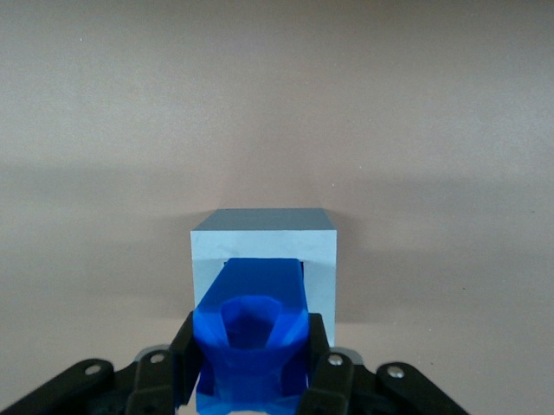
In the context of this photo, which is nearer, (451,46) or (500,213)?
(451,46)

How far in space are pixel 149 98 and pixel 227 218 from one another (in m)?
0.12

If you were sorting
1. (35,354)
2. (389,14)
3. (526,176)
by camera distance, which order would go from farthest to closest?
(35,354), (526,176), (389,14)

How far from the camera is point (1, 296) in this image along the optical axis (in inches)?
11.66

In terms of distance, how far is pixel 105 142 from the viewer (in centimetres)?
27.2

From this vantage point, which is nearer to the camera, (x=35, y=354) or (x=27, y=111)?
(x=27, y=111)

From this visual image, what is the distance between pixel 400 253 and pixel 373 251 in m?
0.02

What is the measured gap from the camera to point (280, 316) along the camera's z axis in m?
0.13

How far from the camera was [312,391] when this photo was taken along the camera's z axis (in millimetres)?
84

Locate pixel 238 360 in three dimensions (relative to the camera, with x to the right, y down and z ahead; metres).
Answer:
(-0.015, 0.055, 0.119)

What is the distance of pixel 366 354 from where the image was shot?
0.30 meters

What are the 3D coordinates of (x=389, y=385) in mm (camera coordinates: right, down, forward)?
(31, 51, 94)

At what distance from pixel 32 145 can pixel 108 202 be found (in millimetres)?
76

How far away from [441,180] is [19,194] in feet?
1.16

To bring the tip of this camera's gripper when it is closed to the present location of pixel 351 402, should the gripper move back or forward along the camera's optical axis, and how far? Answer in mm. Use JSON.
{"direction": "back", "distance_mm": 65}

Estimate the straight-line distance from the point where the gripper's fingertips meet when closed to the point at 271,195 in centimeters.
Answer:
13.9

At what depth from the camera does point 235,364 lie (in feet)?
0.39

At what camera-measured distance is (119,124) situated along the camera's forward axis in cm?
27.0

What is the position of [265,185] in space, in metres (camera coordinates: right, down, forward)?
(-0.013, -0.019, 0.277)

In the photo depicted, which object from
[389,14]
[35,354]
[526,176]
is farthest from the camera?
[35,354]

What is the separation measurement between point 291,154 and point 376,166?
0.07 metres

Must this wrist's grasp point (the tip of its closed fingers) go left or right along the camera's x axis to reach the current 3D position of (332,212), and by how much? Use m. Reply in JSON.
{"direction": "right", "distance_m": 0.053}

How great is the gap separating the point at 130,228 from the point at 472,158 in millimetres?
293

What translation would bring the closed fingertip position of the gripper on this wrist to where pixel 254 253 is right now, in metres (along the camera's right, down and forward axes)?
(-0.007, -0.025, 0.051)

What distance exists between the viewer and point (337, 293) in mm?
293

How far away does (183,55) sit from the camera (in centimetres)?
26.0
